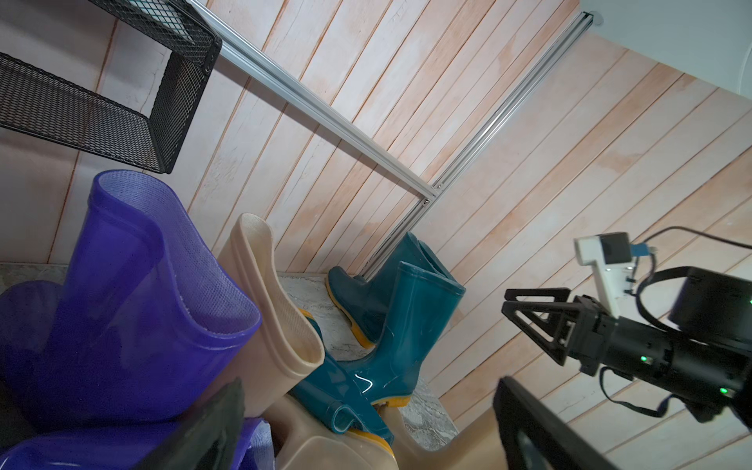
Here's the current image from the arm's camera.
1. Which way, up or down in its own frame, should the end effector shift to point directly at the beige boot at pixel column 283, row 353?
Down
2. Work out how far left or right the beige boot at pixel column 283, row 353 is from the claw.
Left 6.1 cm
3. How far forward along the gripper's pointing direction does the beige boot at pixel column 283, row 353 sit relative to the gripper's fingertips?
7.0 cm
